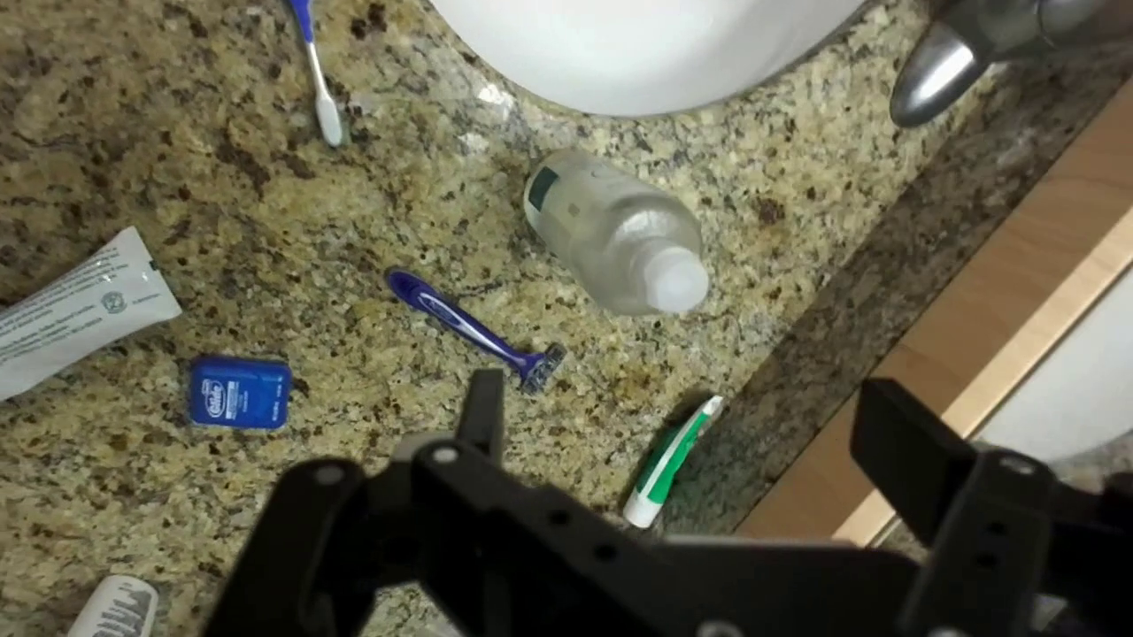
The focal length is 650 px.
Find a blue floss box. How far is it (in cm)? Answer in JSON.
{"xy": [240, 392], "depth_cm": 37.1}
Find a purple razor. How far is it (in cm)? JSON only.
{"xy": [459, 319], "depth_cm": 39.1}
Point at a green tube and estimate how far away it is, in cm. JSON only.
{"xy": [668, 464], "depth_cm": 46.9}
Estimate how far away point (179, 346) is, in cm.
36.8
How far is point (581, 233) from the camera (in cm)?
28.3
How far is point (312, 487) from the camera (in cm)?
10.1
